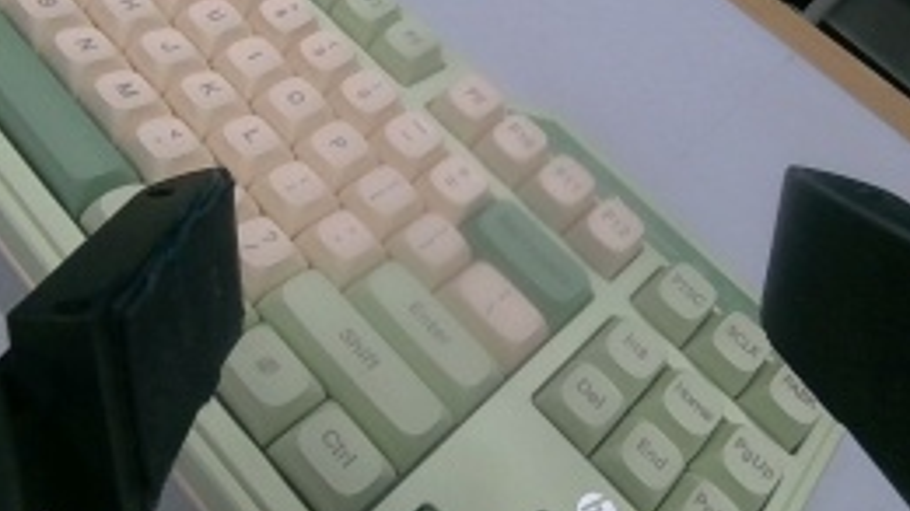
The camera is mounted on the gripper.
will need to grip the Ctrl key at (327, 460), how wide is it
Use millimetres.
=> 21 mm
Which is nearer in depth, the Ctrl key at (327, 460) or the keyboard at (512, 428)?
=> The Ctrl key
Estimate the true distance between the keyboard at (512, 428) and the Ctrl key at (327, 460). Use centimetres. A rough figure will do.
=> 5 cm
